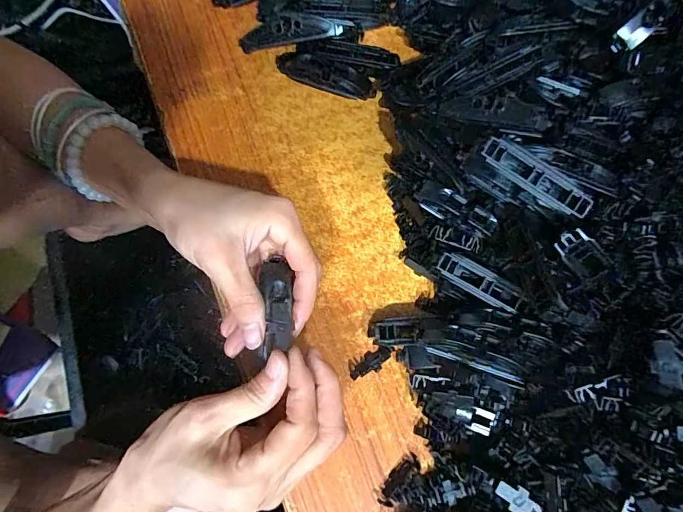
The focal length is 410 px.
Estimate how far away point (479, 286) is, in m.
0.280
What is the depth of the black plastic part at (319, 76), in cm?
34.3
